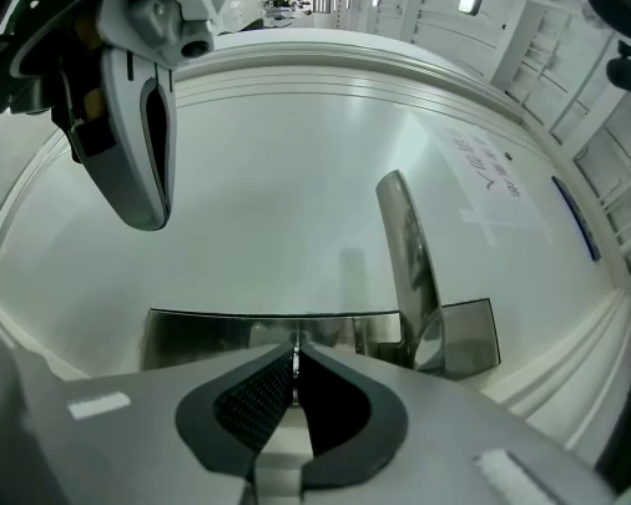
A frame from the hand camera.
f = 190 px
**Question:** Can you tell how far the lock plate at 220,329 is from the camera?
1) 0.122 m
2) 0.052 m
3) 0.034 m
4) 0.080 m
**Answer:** 1

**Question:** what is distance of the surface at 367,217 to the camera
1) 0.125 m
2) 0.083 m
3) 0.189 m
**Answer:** 3

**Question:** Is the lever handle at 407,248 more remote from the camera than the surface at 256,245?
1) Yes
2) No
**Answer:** 2

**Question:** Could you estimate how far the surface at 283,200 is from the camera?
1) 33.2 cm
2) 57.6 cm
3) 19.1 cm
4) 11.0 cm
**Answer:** 3

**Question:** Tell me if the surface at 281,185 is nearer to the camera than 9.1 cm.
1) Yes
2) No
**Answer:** 2

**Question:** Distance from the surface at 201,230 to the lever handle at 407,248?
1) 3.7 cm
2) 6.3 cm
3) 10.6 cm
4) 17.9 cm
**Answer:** 4

